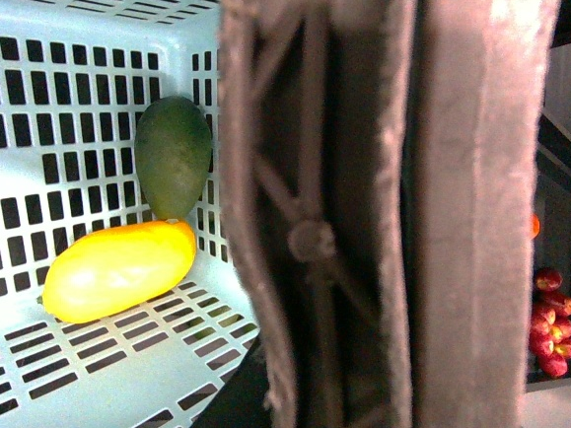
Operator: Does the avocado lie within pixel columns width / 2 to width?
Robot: No
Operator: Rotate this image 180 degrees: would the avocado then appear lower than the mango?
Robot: Yes
